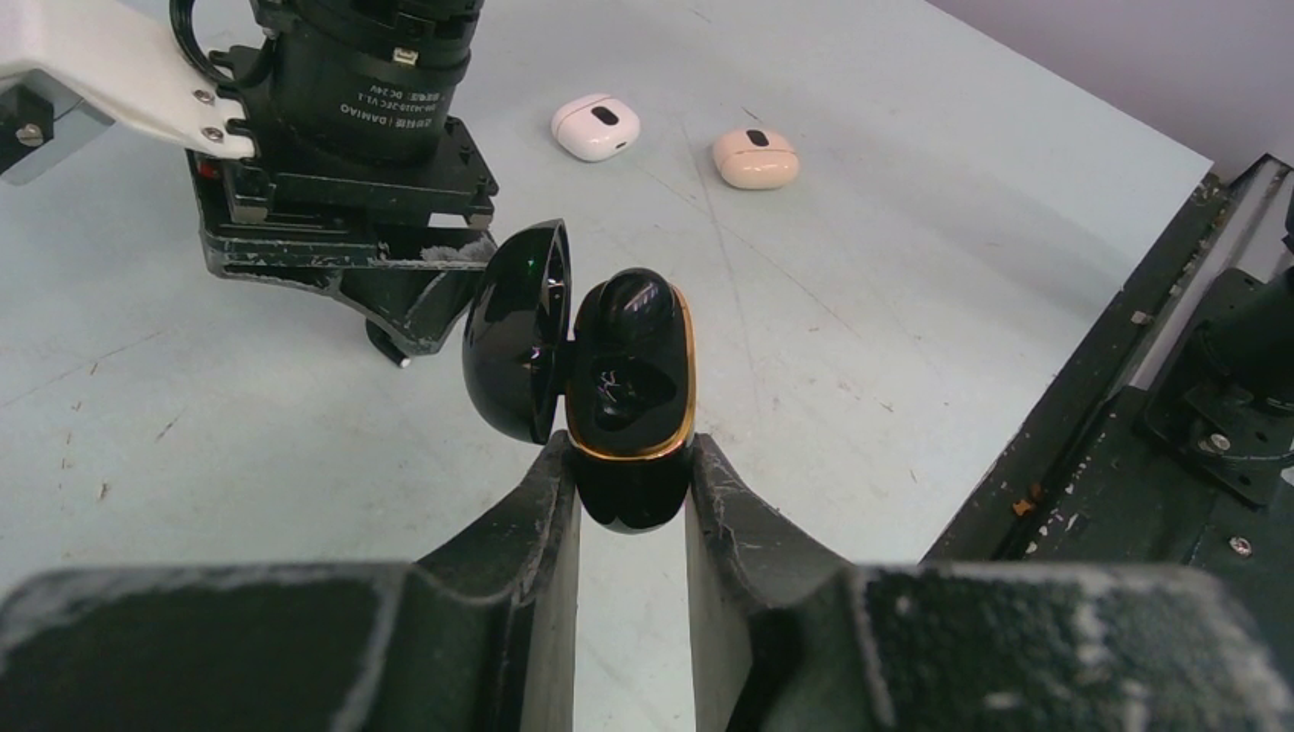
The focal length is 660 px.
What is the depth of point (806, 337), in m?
0.362
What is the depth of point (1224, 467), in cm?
34.2
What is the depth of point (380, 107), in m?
0.206
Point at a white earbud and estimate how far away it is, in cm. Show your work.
Pixel: (595, 122)
Edge pixels: (578, 100), (614, 154)
Size in pixels = √((614 − 578)² + (154 − 100)²) = 65 px
Actual size ≈ 4.2 cm
Depth = focal length × actual size / size in pixels = 660 × 4.2 / 65 = 42.6 cm
